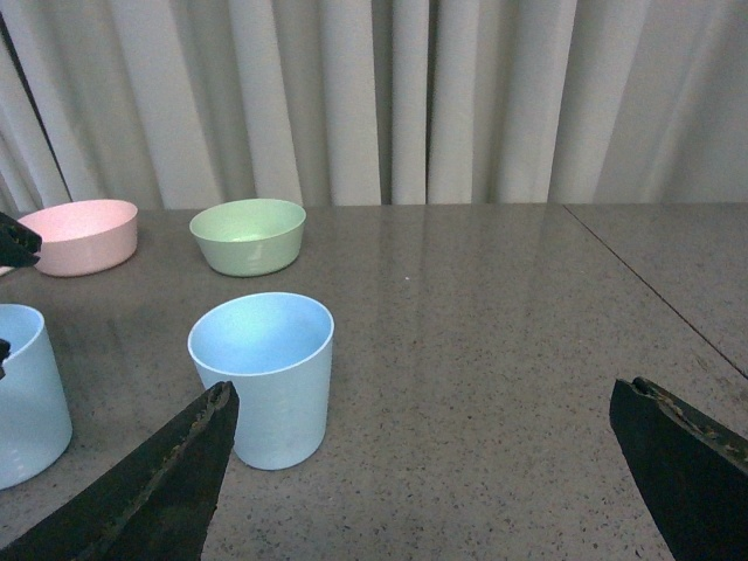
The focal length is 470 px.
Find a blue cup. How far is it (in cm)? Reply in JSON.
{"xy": [263, 374], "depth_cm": 21.7}
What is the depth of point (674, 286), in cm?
44.8
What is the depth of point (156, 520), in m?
0.069
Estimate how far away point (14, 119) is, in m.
0.578
